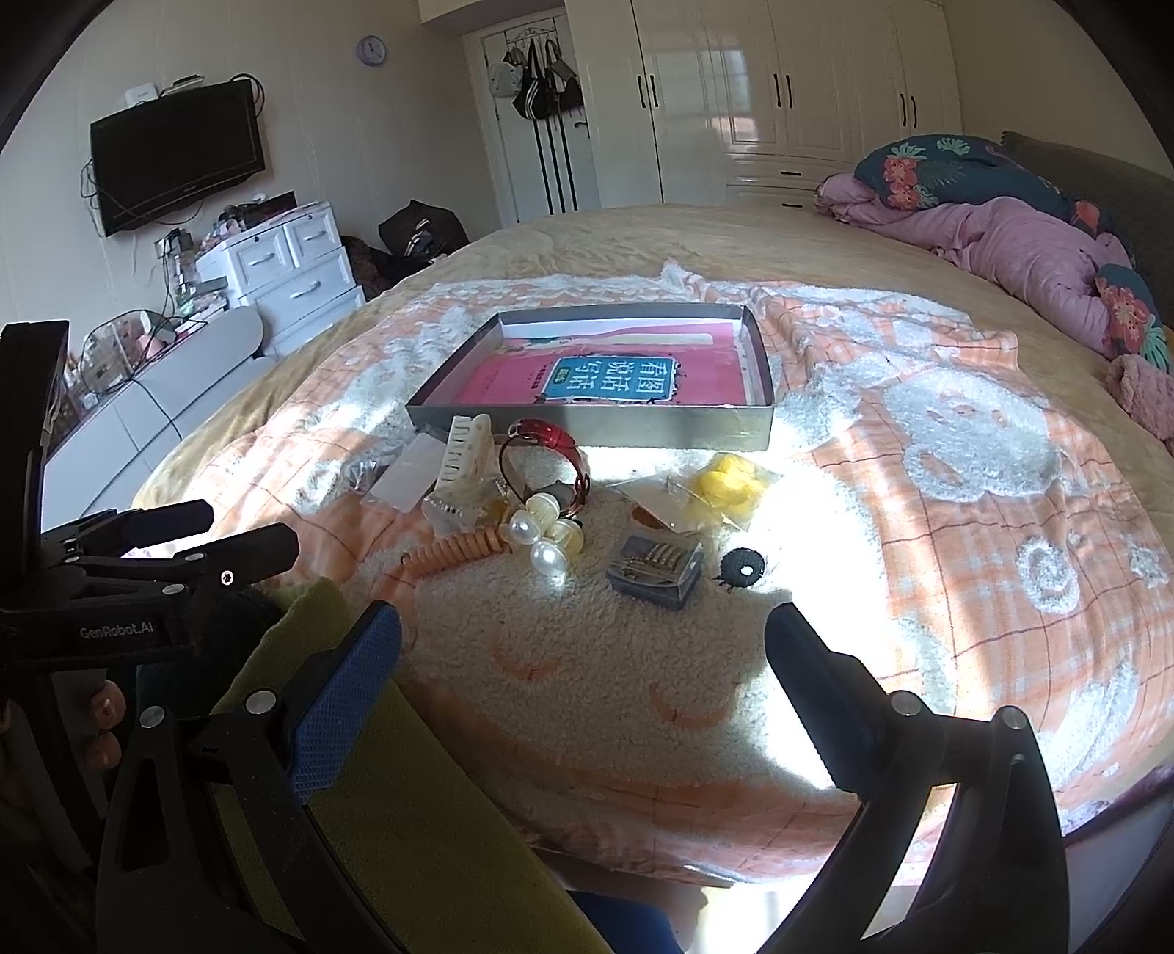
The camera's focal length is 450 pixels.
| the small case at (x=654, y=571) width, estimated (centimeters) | 4.8 |
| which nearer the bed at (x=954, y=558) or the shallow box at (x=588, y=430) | bed |
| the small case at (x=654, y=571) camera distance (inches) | 8.8 |
